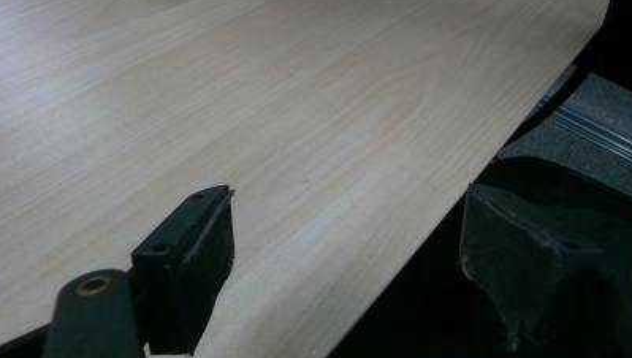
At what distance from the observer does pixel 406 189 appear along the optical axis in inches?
6.52

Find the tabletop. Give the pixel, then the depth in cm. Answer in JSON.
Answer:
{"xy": [262, 108], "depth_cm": 19.3}

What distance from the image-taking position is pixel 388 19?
9.79 inches

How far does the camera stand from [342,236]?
0.492ft

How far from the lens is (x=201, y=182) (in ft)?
0.54

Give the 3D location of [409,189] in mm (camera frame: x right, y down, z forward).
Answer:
(45, 5, 166)

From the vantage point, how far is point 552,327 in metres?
0.07

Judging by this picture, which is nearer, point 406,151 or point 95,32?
point 406,151

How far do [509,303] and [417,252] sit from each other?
74 mm

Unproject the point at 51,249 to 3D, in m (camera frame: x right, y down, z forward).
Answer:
(-0.109, 0.029, 0.142)

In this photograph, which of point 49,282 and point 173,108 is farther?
point 173,108

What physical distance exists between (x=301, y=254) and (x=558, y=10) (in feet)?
0.93

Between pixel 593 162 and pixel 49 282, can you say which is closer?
pixel 49 282

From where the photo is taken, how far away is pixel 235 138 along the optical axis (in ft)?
0.59

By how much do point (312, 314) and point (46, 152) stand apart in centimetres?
15.1

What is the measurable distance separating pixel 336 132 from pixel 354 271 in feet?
0.25

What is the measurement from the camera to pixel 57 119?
0.598 ft

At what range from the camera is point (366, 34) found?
0.779 feet
